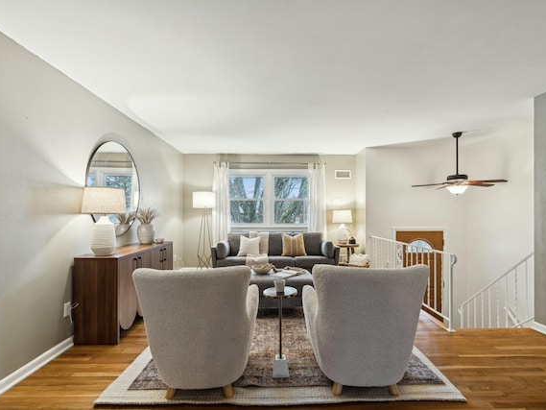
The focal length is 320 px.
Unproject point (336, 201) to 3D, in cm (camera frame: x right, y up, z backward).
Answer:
(131, 8, -651)

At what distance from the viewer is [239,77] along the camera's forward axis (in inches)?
112

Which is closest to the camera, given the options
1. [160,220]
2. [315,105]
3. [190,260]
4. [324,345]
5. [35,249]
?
[324,345]

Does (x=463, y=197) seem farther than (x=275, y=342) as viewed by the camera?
Yes

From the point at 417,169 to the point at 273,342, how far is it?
4.48 metres

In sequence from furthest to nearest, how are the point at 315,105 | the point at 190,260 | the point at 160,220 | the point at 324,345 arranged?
the point at 190,260
the point at 160,220
the point at 315,105
the point at 324,345

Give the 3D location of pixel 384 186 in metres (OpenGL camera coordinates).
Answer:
(2.11, 0.35, -5.94)

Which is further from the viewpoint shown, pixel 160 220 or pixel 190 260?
pixel 190 260

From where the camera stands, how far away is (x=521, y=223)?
4585 millimetres

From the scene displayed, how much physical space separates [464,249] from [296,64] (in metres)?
5.08

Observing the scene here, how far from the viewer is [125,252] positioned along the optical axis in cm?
337

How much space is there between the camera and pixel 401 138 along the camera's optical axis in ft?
17.0

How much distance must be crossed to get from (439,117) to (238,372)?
375 centimetres

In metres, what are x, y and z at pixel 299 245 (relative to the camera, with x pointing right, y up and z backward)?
(0.47, -0.70, -5.54)

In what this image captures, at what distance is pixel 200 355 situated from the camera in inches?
78.3

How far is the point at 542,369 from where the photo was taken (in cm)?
246

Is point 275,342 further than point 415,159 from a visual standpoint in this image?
No

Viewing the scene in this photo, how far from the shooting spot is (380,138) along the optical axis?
518 cm

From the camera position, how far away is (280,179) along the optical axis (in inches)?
262

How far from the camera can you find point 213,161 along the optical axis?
659 cm

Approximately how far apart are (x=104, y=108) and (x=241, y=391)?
318 cm

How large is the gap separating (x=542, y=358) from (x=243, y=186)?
5236mm

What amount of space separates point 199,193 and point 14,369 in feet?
13.0
